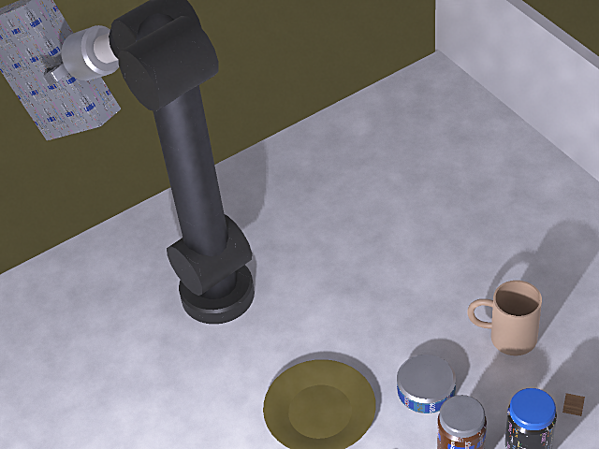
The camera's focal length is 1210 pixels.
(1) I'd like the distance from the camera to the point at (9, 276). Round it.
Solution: 2.0 m from the camera.
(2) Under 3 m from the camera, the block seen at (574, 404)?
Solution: yes
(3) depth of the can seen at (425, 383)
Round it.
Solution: 1.7 m.
